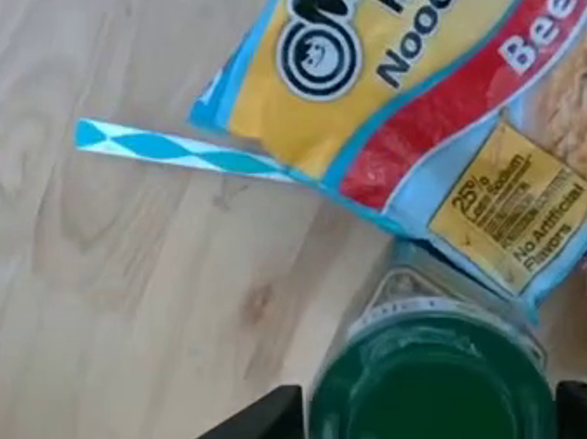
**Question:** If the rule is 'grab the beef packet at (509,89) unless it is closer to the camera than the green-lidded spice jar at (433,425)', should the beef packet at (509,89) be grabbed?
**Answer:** Yes

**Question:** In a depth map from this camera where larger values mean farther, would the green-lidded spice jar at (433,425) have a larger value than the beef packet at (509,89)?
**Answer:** No

